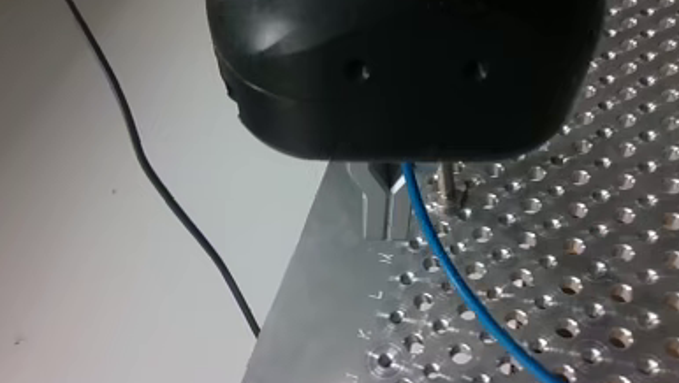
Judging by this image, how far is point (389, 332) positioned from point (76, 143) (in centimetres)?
147.0

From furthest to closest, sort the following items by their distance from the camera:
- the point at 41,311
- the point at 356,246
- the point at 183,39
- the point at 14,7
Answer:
1. the point at 14,7
2. the point at 183,39
3. the point at 41,311
4. the point at 356,246

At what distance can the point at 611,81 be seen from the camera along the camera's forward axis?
296 mm

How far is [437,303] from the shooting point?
24.0cm

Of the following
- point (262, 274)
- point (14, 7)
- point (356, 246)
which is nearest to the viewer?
point (356, 246)

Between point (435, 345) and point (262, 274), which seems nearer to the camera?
point (435, 345)

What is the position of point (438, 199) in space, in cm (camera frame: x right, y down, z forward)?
(5.1, 0.4, 27.3)

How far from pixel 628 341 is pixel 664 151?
102 mm

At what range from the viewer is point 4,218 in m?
1.37

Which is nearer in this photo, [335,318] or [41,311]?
[335,318]

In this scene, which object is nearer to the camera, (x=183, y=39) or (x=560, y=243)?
(x=560, y=243)

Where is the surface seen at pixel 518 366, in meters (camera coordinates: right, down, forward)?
(0.072, 0.071, 0.215)

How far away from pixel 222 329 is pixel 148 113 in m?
0.72

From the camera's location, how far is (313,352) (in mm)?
240

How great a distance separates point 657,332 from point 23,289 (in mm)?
1313

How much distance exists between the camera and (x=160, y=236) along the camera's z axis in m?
1.20

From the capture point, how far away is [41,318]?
1146 mm

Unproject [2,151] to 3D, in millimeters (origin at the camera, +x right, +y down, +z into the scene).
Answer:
(-959, -112, 1543)

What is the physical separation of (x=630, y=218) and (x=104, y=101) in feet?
5.24

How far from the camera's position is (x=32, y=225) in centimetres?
133.0

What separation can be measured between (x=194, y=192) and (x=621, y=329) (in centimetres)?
112.1

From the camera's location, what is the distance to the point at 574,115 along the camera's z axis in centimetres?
28.6

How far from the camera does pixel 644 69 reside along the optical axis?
0.961ft
